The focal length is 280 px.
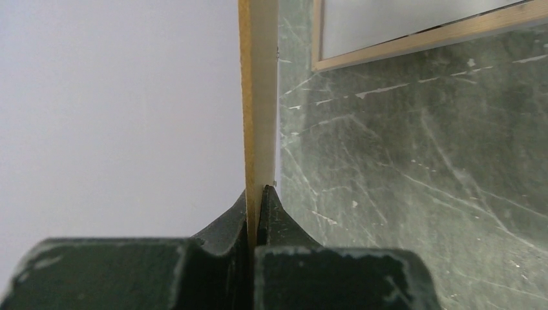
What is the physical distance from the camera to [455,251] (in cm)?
31.6

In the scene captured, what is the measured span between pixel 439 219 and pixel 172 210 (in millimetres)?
503

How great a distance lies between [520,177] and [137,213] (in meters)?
0.612

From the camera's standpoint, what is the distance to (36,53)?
486 millimetres

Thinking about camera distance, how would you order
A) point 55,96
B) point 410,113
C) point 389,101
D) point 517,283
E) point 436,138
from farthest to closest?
point 55,96
point 389,101
point 410,113
point 436,138
point 517,283

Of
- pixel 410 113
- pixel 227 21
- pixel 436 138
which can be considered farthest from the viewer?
pixel 227 21

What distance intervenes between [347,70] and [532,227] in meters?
0.322

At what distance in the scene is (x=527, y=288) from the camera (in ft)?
0.849

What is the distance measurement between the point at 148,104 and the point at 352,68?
406mm

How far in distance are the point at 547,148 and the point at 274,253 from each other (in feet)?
1.041

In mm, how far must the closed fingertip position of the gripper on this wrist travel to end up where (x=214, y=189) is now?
515

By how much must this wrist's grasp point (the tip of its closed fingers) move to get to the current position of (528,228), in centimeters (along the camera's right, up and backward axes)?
(24.2, -4.9, -10.6)

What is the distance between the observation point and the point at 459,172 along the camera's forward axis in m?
0.309

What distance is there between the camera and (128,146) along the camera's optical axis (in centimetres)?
56.1

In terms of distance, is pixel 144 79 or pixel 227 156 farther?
pixel 227 156

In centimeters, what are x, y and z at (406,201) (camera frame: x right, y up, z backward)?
(17.9, -6.1, -37.5)

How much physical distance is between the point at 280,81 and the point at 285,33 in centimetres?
11.1

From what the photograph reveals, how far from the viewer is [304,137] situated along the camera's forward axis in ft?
1.975

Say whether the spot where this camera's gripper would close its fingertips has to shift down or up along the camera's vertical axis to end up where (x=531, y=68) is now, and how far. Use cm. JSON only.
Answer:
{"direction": "up", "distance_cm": 9.7}

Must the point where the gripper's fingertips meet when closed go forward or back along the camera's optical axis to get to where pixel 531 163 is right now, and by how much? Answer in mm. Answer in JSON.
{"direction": "forward", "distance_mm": 102}

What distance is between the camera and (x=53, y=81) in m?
0.500

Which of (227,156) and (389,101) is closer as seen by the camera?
(389,101)

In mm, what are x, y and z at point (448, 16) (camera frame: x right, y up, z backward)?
(197, 158, -311)

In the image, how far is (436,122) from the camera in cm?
33.1

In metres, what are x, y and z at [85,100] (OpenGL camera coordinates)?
(-0.356, 0.107, -0.524)

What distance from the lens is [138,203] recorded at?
577 mm
